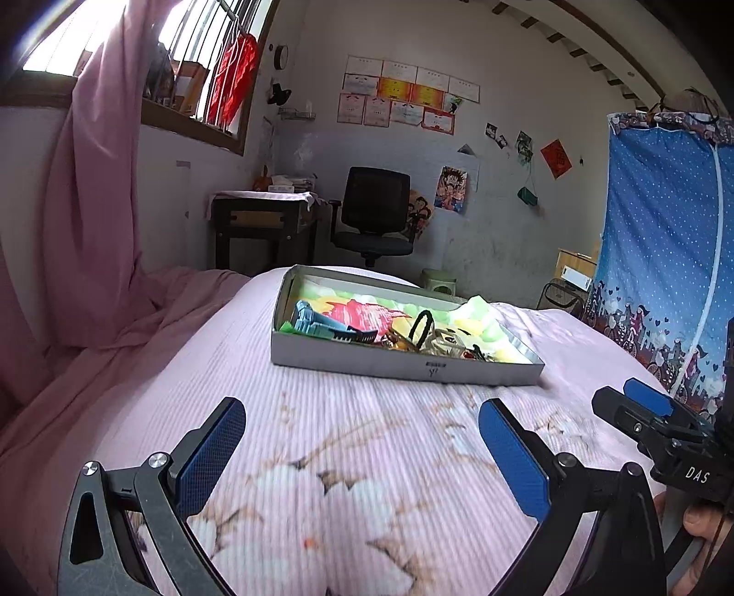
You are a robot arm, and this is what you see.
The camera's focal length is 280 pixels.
Q: Given pixel <291, 422> and the box at <404, 366>, return the one closer to the camera. Answer in JSON.
A: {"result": "pixel <291, 422>"}
Q: Camera distance of pixel <313, 477> in millimeters? Answer in JSON.
A: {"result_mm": 147}
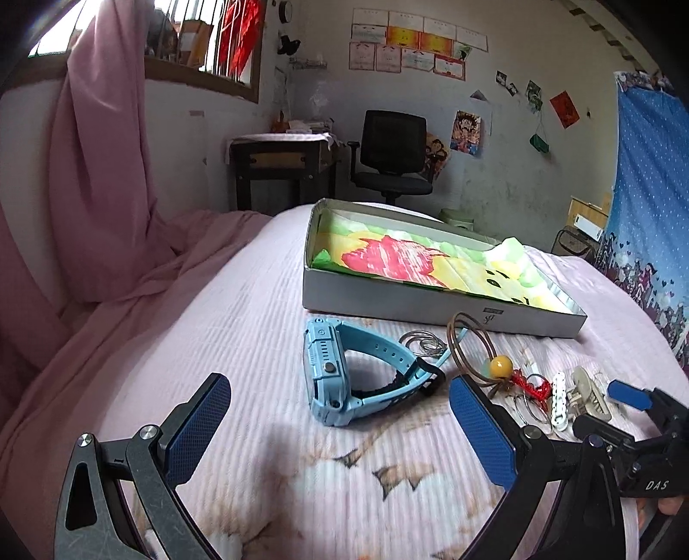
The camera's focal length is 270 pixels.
Q: Given the desk at <280, 159> and the light blue watch at <344, 370>, return the one closer to the camera. Answer in JSON.
A: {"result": "light blue watch"}
Q: Camera distance of the yellow bead at <501, 366> in millimeters? Answer in JSON.
A: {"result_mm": 154}
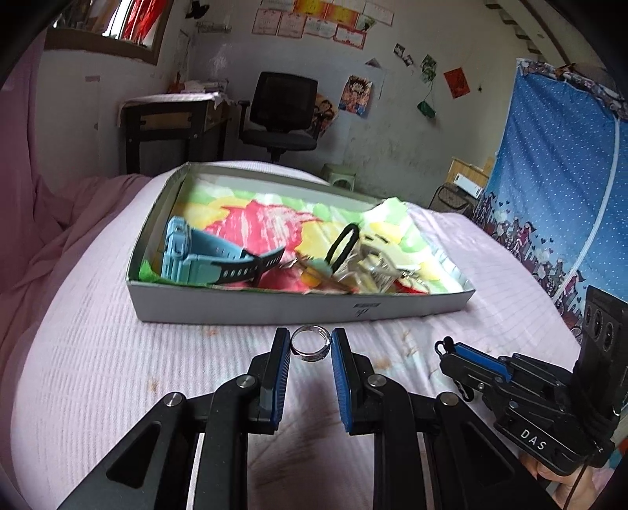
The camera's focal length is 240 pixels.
Q: Given pixel <315, 440> and pixel <103, 286>, return the one closer to the camera. Answer in JSON.
A: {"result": "pixel <315, 440>"}
Q: Camera distance of pixel <349, 365> in millimeters? Answer in JSON.
A: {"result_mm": 91}
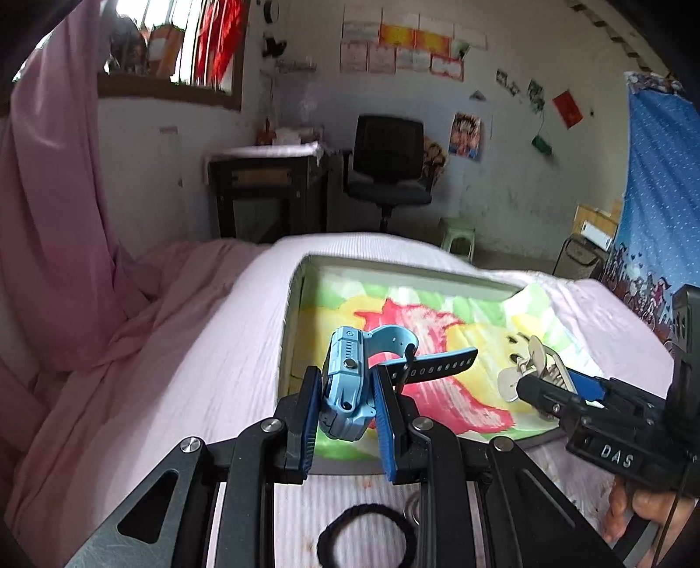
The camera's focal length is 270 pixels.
Q: Given the blue watch at <350, 379> and the tray at <290, 306>, return the one closer to the camera. Answer in JSON.
A: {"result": "blue watch"}
Q: Camera distance of pixel <501, 161> in millimeters? Answer in JSON.
A: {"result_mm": 1712}
